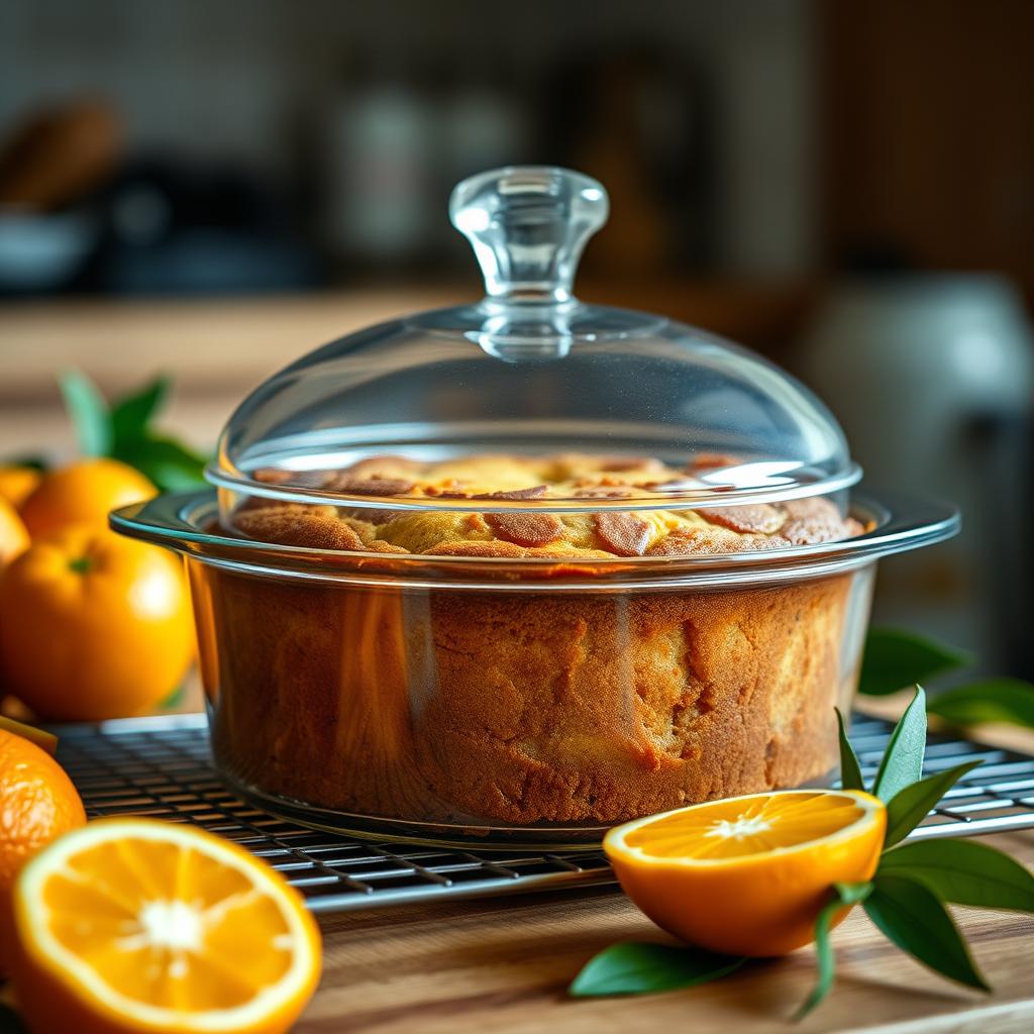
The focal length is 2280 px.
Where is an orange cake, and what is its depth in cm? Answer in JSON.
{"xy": [523, 657], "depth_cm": 67.0}
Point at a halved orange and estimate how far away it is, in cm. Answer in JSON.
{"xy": [747, 864], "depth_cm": 59.6}
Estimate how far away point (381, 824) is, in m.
0.69
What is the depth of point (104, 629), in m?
0.81
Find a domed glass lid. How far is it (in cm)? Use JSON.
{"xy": [533, 390], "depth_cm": 73.5}
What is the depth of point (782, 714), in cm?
70.4
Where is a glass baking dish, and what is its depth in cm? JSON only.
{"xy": [527, 558], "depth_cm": 65.1}
